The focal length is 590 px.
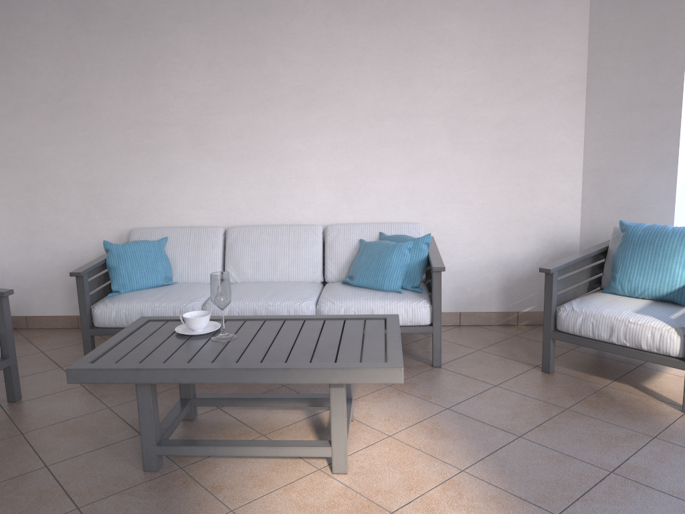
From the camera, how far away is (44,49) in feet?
13.3

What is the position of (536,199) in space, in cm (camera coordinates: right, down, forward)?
(131, -39, 401)

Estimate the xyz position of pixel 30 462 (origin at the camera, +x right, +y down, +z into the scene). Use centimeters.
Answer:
(-131, 86, 248)

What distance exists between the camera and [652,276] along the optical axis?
3118 mm

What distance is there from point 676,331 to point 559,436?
778mm

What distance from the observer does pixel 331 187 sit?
4.09 m

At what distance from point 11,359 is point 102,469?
40.9 inches

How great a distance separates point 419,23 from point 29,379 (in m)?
3.23

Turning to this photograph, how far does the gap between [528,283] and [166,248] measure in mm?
2492

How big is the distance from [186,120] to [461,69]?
74.4 inches

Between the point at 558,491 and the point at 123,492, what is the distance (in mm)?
1618

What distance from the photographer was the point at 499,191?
4022 mm

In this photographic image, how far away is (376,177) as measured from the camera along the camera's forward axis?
4.06m

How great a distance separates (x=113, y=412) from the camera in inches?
116

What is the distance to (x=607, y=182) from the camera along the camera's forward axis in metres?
3.84

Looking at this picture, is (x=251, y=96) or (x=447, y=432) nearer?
(x=447, y=432)

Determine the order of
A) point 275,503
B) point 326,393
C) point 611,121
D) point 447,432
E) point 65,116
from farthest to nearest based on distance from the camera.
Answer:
1. point 65,116
2. point 611,121
3. point 326,393
4. point 447,432
5. point 275,503

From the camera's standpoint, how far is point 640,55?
3587mm

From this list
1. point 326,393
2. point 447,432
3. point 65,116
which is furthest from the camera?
point 65,116

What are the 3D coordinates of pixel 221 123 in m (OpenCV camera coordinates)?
(-0.83, -0.91, 4.07)

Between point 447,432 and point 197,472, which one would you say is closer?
point 197,472

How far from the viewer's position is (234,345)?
2451 mm

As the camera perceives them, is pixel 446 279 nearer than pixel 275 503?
No
